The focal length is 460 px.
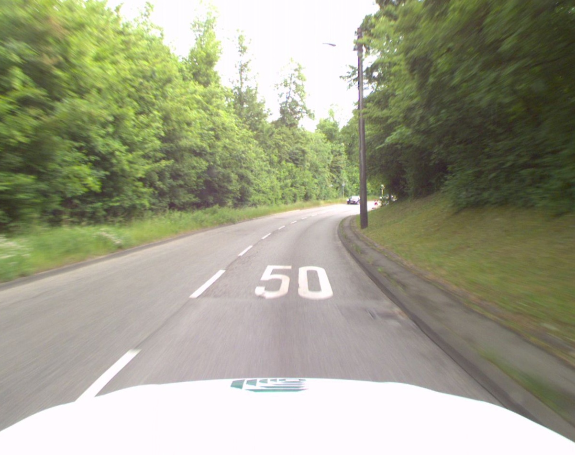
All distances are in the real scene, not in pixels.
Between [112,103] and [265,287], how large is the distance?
9.31 metres

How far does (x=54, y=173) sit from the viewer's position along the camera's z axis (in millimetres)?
14462

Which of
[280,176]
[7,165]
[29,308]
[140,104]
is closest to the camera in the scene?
[29,308]

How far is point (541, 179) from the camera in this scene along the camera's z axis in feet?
37.7

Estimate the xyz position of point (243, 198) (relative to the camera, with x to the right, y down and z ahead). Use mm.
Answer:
(-4093, -2674, 41744)

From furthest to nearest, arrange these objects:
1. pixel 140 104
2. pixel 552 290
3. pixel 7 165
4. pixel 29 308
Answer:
pixel 140 104
pixel 7 165
pixel 29 308
pixel 552 290

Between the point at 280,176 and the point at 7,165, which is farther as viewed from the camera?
the point at 280,176

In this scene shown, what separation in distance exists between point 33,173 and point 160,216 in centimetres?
1009

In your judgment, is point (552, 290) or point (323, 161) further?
point (323, 161)

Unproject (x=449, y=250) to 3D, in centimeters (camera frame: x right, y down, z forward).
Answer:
(374, 51, 1109)

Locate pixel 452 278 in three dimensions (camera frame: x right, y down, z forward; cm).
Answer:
(283, 85, 827)

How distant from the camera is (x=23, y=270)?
8.73 meters

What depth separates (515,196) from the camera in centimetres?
1216

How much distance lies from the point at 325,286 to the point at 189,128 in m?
16.5

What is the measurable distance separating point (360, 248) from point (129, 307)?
27.0 ft

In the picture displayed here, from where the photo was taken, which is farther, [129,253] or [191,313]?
[129,253]

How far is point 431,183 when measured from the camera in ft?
83.0

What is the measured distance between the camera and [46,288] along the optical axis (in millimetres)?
8081

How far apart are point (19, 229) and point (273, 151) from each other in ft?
142

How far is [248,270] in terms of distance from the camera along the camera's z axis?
10.9 m

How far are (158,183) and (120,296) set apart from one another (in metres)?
14.9

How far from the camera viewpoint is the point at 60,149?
1197 cm

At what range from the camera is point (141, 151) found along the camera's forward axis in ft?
56.0
